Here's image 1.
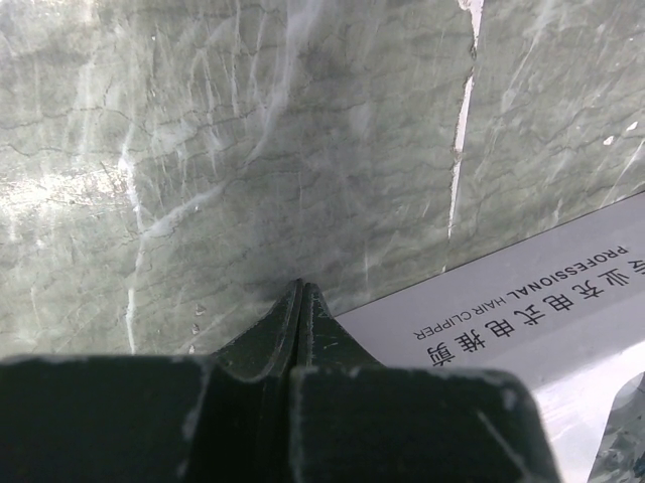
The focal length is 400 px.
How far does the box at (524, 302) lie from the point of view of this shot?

Roughly 15.4 cm from the viewpoint.

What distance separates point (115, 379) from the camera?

Close to 3.3 cm.

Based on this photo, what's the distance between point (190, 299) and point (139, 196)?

The distance is about 4.3 cm.

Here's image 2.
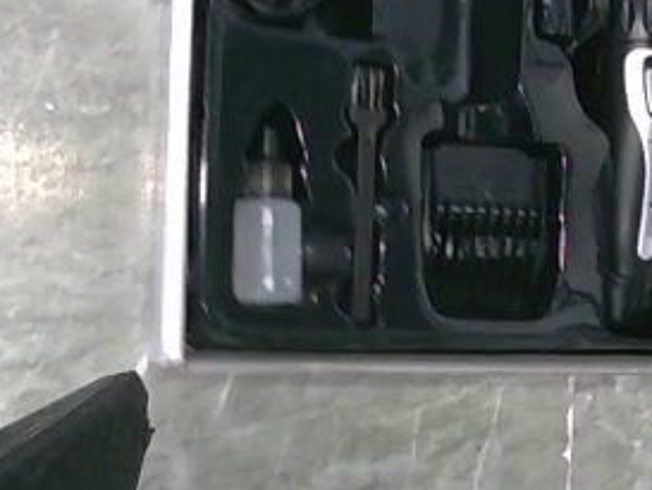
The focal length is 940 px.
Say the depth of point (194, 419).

The camera is 33.4 cm from point (194, 419).

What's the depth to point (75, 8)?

Point (75, 8) sits about 33.1 cm away.

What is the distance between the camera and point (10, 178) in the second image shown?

Point (10, 178) in the second image shown sits about 32.3 cm away.

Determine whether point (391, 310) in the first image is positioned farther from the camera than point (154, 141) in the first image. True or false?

true

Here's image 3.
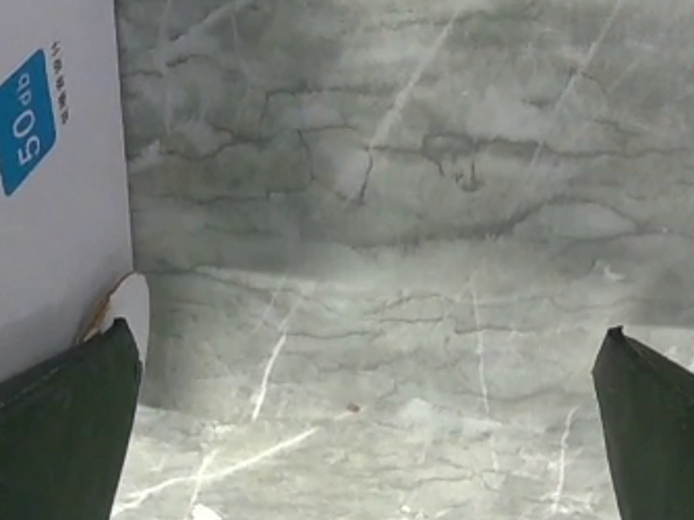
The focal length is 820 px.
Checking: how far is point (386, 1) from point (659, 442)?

Somewhere around 7.7 cm.

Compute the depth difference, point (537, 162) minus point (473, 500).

Depth difference is -6.5 cm.

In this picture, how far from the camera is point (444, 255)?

The depth is 15.6 cm.

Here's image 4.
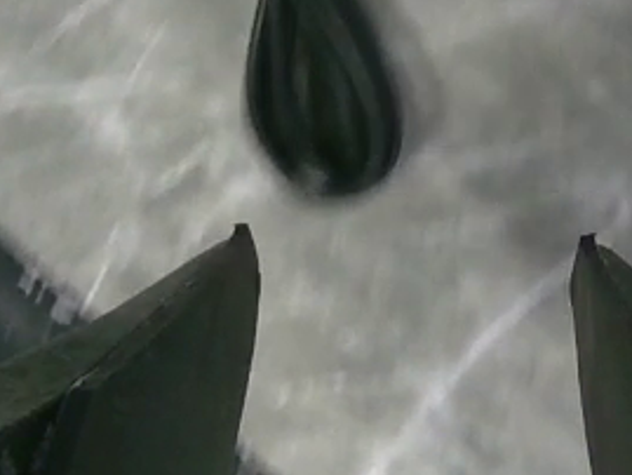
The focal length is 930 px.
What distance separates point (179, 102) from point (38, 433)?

The distance is about 14.6 cm.

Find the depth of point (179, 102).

Approximately 21.9 cm.

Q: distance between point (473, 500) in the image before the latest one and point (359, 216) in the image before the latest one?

They're about 9.0 cm apart.

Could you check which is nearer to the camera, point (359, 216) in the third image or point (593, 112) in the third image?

Point (593, 112) in the third image, by the look of it.

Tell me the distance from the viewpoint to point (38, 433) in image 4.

Point (38, 433) in image 4 sits about 8.1 cm away.

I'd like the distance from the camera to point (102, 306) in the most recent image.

That's 25.6 cm.

